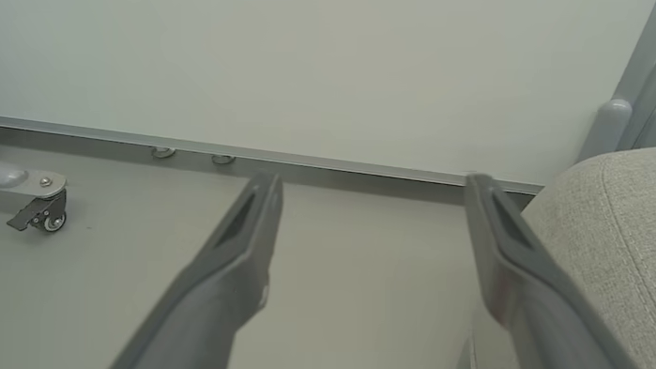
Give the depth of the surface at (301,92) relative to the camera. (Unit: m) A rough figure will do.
Roughly 0.62 metres.

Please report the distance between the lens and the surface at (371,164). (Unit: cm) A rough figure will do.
Estimated at 68 centimetres.

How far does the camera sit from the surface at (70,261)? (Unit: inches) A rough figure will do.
The depth is 25 inches.

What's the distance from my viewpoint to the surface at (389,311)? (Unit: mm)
Estimated at 589 millimetres.

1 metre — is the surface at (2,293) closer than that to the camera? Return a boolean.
true

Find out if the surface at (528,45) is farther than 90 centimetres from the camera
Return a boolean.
false

